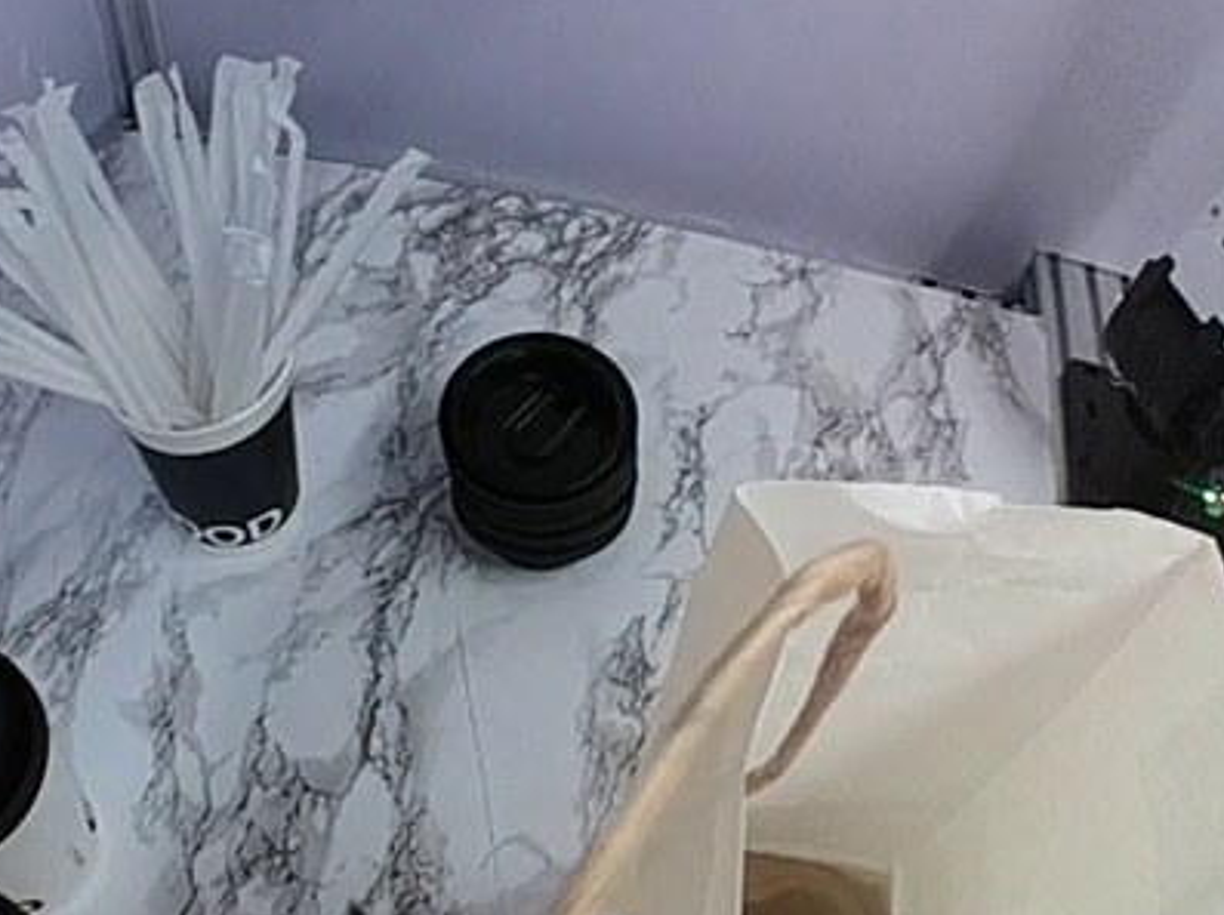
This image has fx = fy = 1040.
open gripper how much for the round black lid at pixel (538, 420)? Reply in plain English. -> I'd say 87 millimeters.
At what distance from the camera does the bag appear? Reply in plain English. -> That's 232 millimeters.
